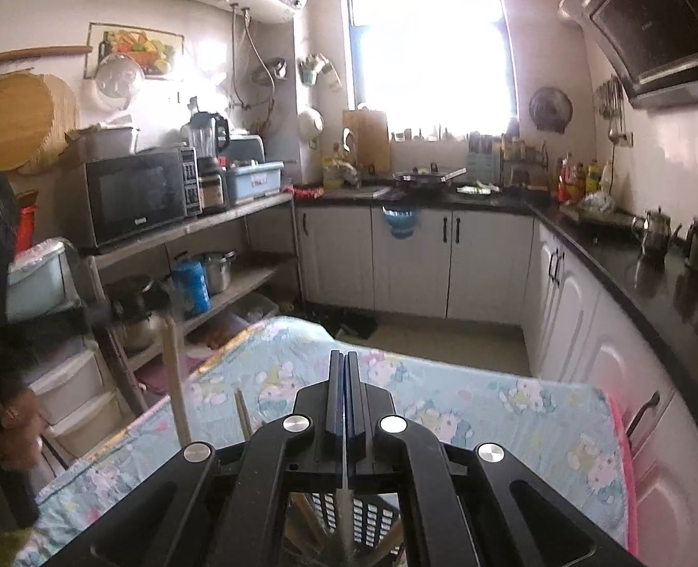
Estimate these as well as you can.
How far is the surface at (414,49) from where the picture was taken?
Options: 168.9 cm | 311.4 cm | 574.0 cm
168.9 cm
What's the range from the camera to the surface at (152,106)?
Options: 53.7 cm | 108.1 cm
108.1 cm
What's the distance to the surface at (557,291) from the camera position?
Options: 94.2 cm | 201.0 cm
94.2 cm
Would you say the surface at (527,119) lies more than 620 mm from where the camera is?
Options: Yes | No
Yes
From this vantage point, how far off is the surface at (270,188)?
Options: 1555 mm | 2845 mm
1555 mm
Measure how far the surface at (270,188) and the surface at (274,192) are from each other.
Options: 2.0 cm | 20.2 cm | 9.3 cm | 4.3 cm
4.3 cm
